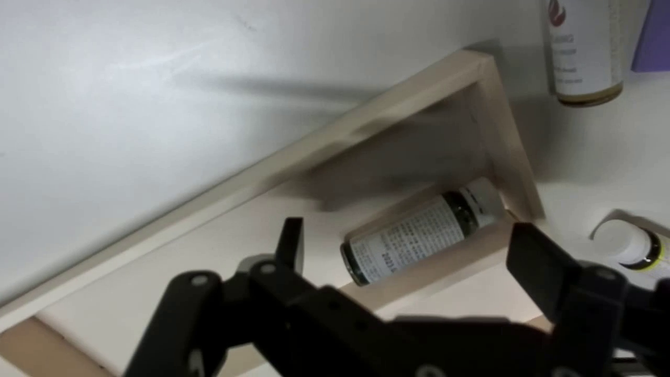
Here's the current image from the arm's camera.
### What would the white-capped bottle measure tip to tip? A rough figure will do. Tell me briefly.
Maybe 3 inches.

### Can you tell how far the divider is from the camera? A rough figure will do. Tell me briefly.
Maybe 8 inches.

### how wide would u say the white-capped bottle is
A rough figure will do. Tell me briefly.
1 inch, roughly.

